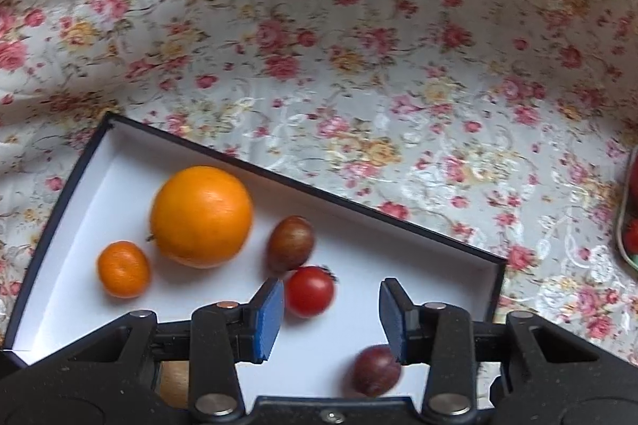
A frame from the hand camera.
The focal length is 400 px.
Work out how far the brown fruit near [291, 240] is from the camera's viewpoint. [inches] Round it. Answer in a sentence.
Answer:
The brown fruit near [291, 240] appears at a camera distance of 10 inches.
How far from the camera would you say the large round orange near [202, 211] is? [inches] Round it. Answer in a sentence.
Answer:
Relative to the camera, the large round orange near [202, 211] sits at a depth of 9 inches.
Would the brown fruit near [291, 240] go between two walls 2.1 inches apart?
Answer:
Yes.
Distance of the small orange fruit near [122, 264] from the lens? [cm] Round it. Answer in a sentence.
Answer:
The z-distance from the camera to the small orange fruit near [122, 264] is 24 centimetres.
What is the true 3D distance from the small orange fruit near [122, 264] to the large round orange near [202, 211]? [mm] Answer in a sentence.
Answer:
The large round orange near [202, 211] lies at a distance from the small orange fruit near [122, 264] of about 78 millimetres.
